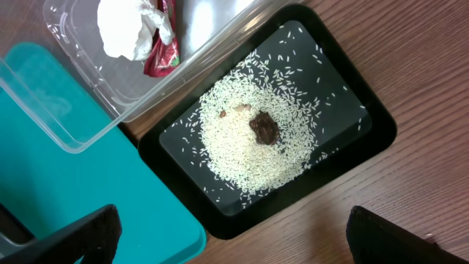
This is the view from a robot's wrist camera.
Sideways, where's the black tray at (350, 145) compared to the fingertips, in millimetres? Best guess: 149mm right.
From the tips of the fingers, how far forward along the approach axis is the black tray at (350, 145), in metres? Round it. About 0.20m along the axis.
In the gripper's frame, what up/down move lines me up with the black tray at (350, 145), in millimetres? The gripper should go 70mm down.
